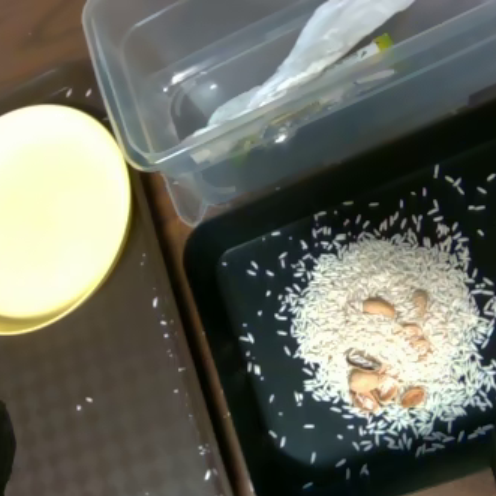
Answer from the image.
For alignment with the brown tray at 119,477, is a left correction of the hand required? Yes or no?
Yes.
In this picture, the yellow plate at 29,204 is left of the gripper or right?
Left.
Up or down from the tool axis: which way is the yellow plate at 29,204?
Down.
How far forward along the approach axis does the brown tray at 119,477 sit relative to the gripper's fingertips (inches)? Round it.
7 inches.
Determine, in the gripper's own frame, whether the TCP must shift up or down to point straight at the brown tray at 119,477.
Down.
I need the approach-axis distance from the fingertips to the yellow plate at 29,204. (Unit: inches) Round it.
12 inches.
